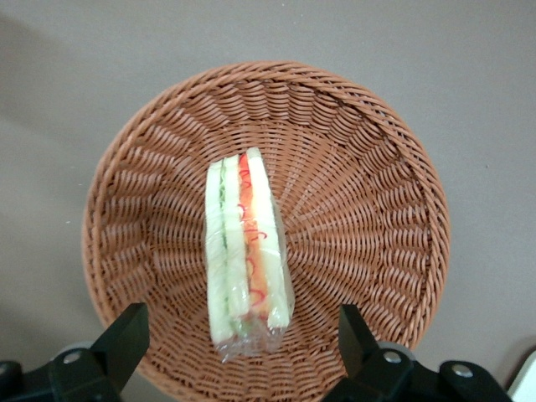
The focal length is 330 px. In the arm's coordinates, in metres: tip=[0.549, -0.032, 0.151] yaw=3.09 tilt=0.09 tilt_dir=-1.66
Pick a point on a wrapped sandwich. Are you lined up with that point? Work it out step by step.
Wrapped sandwich: at (244, 252)
Going straight down, the gripper lands at: (249, 290)
Error right in the image ≈ -0.003 m
Error up in the image ≈ 0.019 m
Image right, in the arm's axes = (cos(yaw), sin(yaw)) = (cos(3.09), sin(3.09)) = (-0.999, 0.052)
Image up, in the arm's axes = (-sin(yaw), cos(yaw)) = (-0.052, -0.999)
Move = error right × image right + error up × image up = -0.003 × (-0.999, 0.052) + 0.019 × (-0.052, -0.999) = (0.002, -0.019) m
Goal = tip + move = (0.549, -0.032) + (0.002, -0.019) = (0.551, -0.051) m
Length of the move = √(0.002² + (-0.019)²) = 0.019 m
Lined up (within 0.02 m)? 0.019 < 0.02, so yes
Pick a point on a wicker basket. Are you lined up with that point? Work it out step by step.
Wicker basket: at (368, 210)
Going straight down, the gripper lands at: (249, 290)
Error right in the image ≈ 0.103 m
Error up in the image ≈ 0.037 m
Image right, in the arm's axes = (cos(yaw), sin(yaw)) = (cos(3.09), sin(3.09)) = (-0.999, 0.052)
Image up, in the arm's axes = (-sin(yaw), cos(yaw)) = (-0.052, -0.999)
Move = error right × image right + error up × image up = 0.103 × (-0.999, 0.052) + 0.037 × (-0.052, -0.999) = (-0.105, -0.032) m
Goal = tip + move = (0.549, -0.032) + (-0.105, -0.032) = (0.444, -0.064) m
Length of the move = √((-0.105)² + (-0.032)²) = 0.110 m
Lined up (within 0.02 m)? 0.110 ≥ 0.02, so no
